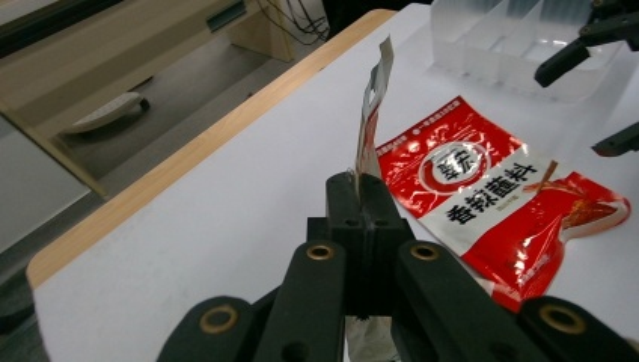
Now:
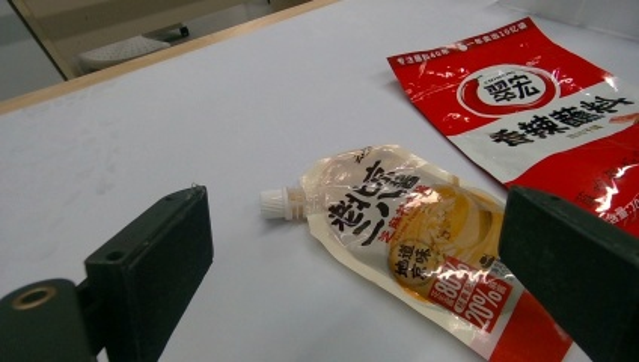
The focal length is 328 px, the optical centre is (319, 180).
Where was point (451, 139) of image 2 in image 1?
[420, 220]
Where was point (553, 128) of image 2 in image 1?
[488, 200]
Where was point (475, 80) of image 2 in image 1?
[430, 161]
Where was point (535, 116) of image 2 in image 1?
[475, 190]
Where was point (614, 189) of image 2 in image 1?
[525, 255]
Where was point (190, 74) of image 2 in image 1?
[210, 188]
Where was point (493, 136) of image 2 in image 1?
[449, 214]
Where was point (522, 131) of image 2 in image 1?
[468, 206]
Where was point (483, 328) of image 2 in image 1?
out of view
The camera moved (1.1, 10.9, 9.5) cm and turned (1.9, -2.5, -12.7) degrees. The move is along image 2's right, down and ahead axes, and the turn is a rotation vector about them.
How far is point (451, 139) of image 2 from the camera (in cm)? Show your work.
Match in image 1: (420, 220)
Lens distortion: small
Corrected for the turn = (420, 220) rotated by (-1.9, 2.5, 12.7) degrees = (424, 255)
Parallax in y = 255 − 139 = 116 px
Pixels from centre = 255 − 180 = 75 px
Depth = (focal length × move down − pixels from centre × move ahead) / parallax = (328 × 10.9 − 75 × 9.5) / 116 = (3575.2 − 712.5) / 116 = 2862.7 / 116 = 24.7 cm
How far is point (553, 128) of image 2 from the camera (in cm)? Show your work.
Match in image 1: (488, 200)
Lens distortion: small
Corrected for the turn = (488, 200) rotated by (-1.9, 2.5, 12.7) degrees = (497, 251)
Parallax in y = 251 − 128 = 123 px
Pixels from centre = 251 − 180 = 71 px
Depth = (focal length × move down − pixels from centre × move ahead) / parallax = (328 × 10.9 − 71 × 9.5) / 123 = (3575.2 − 674.5) / 123 = 2900.7 / 123 = 23.6 cm
